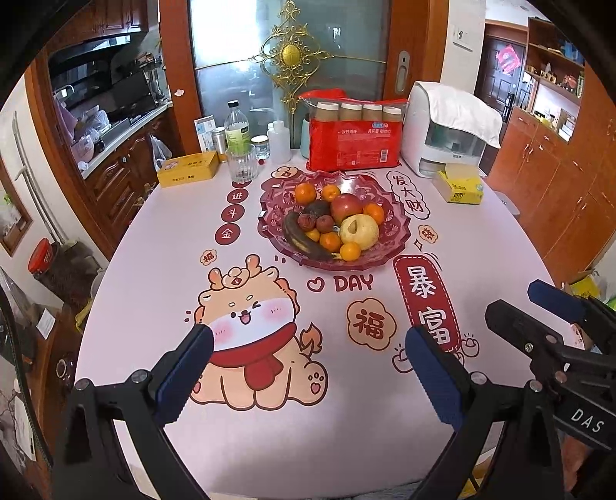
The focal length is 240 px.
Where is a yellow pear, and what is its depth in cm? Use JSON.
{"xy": [361, 232], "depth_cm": 39.6}
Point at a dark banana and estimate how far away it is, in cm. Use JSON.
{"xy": [302, 239], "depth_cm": 38.5}
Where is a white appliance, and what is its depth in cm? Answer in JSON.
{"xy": [449, 135], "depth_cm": 51.4}
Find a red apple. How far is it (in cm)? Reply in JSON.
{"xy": [347, 205], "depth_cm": 43.9}
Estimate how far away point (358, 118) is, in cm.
52.9
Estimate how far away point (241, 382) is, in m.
0.294
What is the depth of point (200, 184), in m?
0.606
